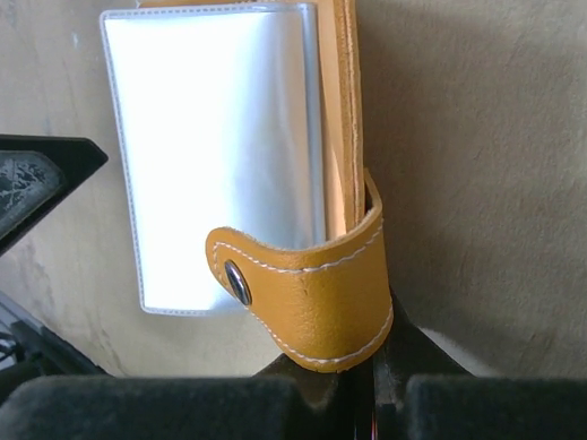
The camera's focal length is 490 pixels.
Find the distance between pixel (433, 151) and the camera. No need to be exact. approx. 5 in
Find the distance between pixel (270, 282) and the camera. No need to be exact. approx. 3 in
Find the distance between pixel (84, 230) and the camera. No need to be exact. approx. 13 in
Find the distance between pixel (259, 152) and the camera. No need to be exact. approx. 6 in
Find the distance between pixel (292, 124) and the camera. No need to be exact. approx. 6 in
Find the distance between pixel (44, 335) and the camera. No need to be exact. approx. 19 in
